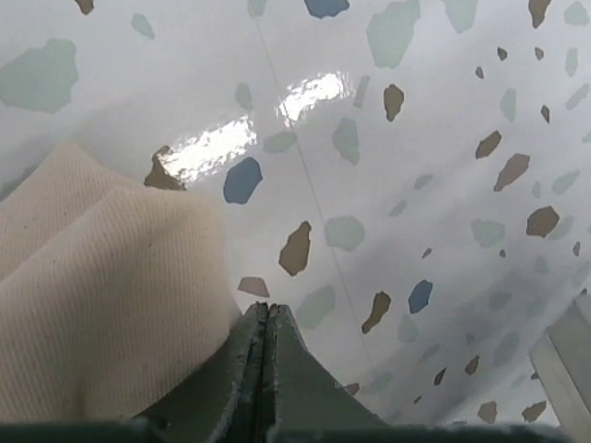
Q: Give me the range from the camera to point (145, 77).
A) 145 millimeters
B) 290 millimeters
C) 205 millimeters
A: A)
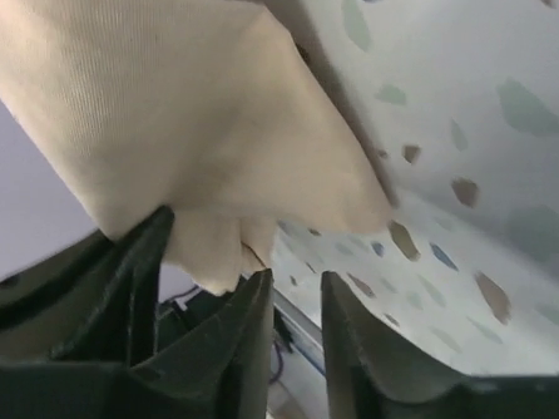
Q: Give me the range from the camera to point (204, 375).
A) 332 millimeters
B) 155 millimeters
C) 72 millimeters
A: C)
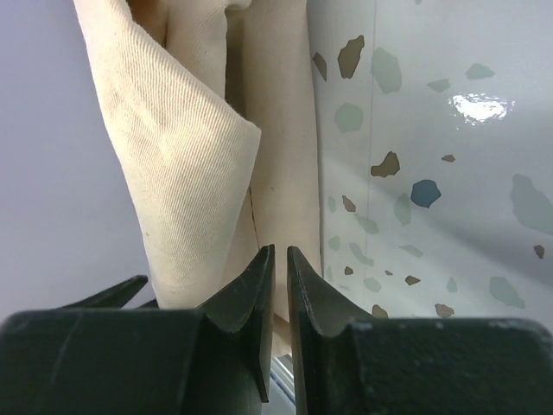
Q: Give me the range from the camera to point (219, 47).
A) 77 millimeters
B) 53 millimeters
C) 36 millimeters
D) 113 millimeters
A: D)
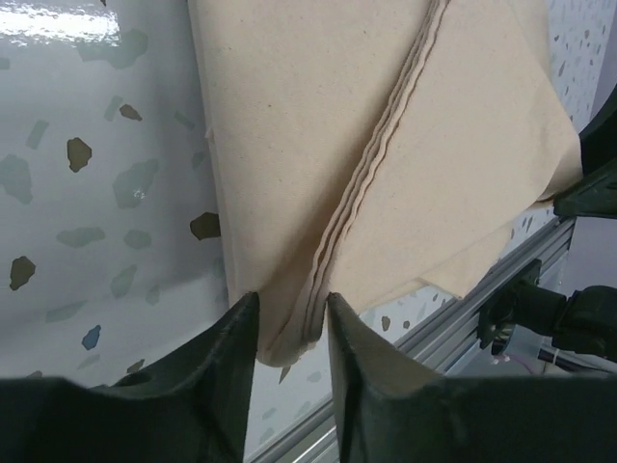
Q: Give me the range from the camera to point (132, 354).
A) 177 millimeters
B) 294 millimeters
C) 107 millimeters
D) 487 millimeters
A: A)
